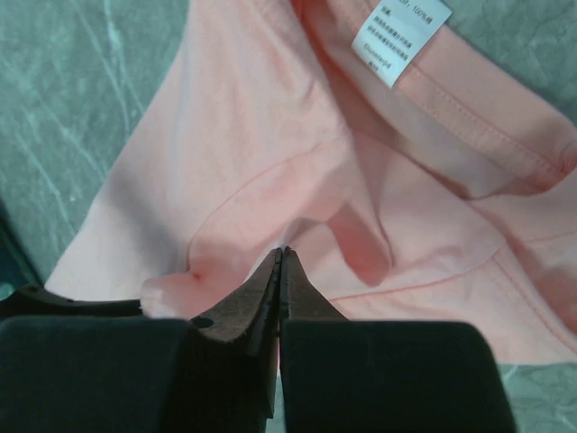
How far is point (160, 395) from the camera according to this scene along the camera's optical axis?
0.098ft

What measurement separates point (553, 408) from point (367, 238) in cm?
12.0

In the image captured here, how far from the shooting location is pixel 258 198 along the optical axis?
0.214m

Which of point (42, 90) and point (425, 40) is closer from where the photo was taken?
point (425, 40)

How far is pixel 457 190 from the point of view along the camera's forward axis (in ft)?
0.515

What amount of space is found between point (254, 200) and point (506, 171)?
13.3 cm

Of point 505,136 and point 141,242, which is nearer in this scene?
point 505,136

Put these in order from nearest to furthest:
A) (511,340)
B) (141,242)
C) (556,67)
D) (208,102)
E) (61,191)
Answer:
1. (556,67)
2. (511,340)
3. (208,102)
4. (141,242)
5. (61,191)

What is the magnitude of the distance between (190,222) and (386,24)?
0.620 ft

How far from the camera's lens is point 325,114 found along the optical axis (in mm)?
152

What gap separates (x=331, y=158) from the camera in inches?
6.54

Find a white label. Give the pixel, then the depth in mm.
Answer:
(401,41), 140 mm

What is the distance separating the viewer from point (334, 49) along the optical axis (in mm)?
156

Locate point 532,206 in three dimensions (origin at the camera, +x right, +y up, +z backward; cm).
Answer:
(9.2, 0.3, -13.7)

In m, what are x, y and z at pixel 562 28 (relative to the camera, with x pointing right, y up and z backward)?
(0.090, 0.063, -0.119)

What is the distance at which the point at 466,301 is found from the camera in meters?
0.162

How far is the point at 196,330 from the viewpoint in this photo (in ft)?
0.122

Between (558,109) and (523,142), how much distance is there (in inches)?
0.60
